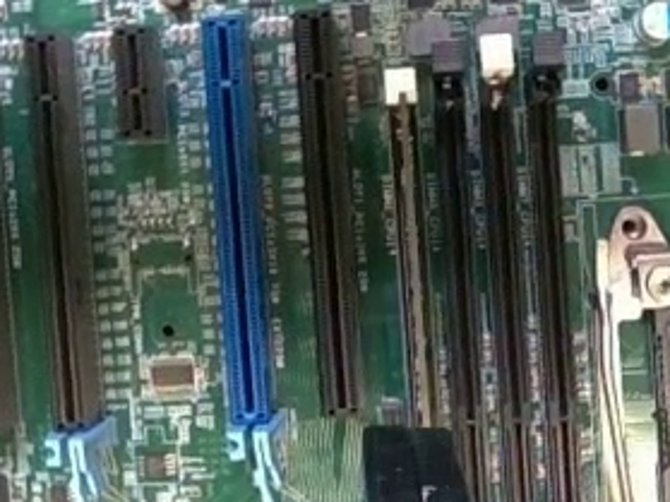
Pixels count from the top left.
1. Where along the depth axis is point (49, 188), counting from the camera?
About 0.212 meters.
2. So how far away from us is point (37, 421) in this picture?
About 0.226 meters.
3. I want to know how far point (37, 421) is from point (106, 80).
About 0.082 meters.
